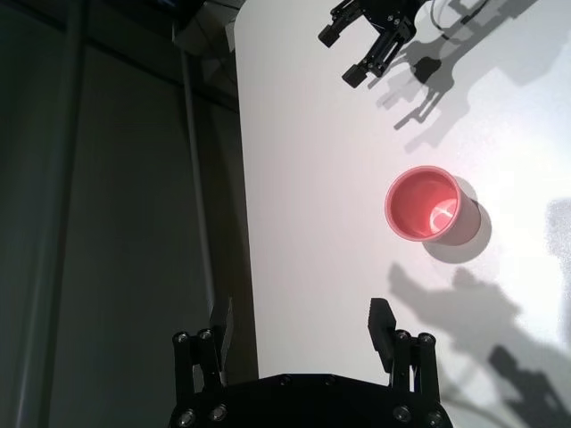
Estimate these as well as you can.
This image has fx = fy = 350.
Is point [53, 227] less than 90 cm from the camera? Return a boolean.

true

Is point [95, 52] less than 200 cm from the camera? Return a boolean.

true

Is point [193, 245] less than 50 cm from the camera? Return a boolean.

false

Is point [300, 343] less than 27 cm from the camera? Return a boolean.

false

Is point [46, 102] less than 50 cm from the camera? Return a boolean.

false

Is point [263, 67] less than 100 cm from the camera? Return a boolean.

true

